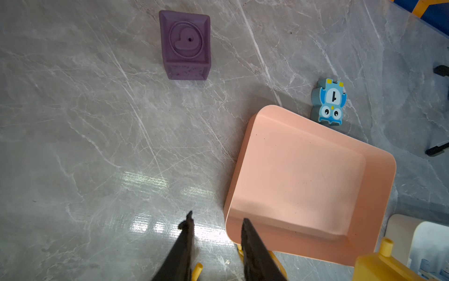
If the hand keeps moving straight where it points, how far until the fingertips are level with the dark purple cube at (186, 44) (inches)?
5.7in in the pointing direction.
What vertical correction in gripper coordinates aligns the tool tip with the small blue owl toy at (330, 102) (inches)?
The gripper's vertical error to the small blue owl toy at (330, 102), expressed in its own frame, is 0.8in up.
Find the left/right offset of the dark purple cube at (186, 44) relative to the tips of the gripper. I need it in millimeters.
For the dark purple cube at (186, 44): 38mm to the left.
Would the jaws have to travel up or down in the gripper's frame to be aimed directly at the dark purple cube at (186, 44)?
In the gripper frame, pointing straight at the dark purple cube at (186, 44) requires the gripper to move up.
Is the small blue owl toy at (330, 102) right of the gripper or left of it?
Right, as far as I can tell.
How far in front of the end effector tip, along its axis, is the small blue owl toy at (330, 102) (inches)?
7.7in forward.
